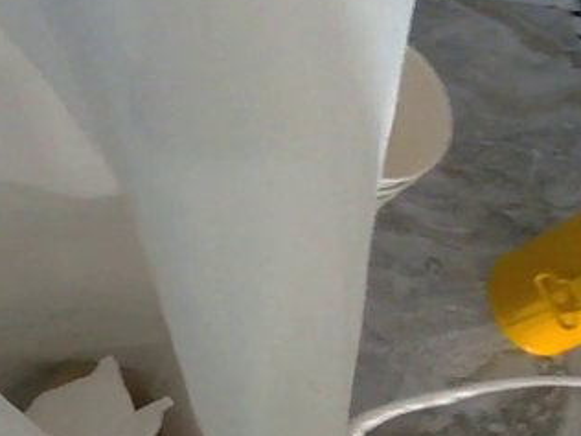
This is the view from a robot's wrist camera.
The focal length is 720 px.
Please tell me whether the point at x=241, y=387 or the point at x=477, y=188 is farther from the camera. The point at x=477, y=188.
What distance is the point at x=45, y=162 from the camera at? Approx. 45.6 cm.
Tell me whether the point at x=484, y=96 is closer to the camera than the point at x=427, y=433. No.
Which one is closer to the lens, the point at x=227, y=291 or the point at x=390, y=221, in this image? The point at x=227, y=291.
